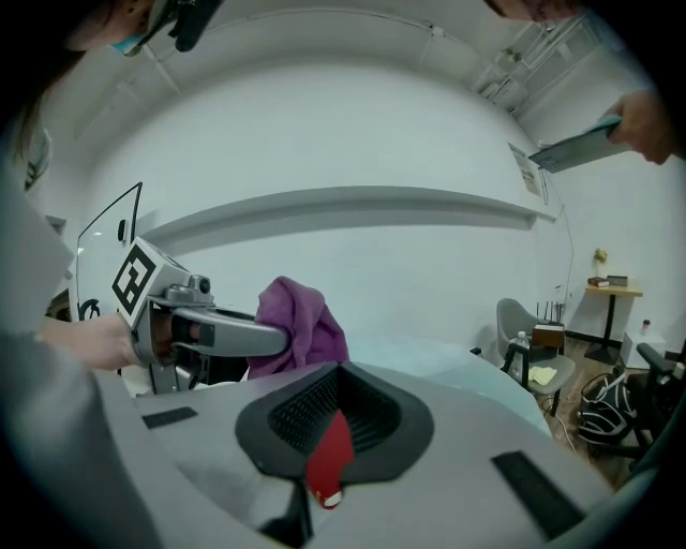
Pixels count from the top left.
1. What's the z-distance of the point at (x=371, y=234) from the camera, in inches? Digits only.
33.7
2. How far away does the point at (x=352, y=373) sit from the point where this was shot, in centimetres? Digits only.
9.1
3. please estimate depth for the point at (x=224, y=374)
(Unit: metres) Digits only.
0.145
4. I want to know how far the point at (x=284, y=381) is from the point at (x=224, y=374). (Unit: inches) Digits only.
5.4
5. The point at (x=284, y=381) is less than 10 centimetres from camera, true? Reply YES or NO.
YES.
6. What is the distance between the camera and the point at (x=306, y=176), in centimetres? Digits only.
66.7
